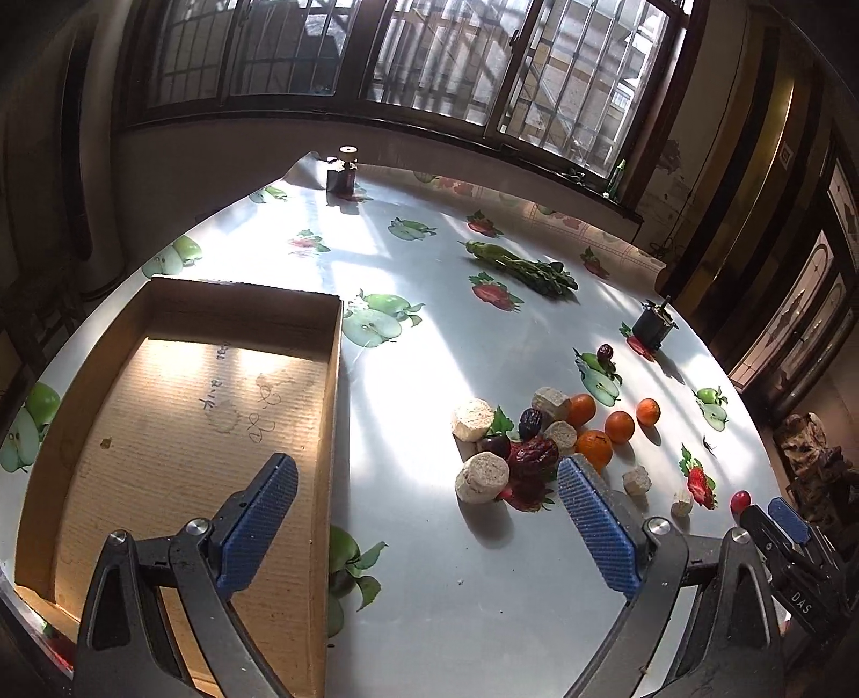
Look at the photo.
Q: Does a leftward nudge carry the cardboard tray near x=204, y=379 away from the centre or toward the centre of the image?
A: Away from the centre
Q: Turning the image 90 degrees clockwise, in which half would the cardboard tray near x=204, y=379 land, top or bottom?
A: Top
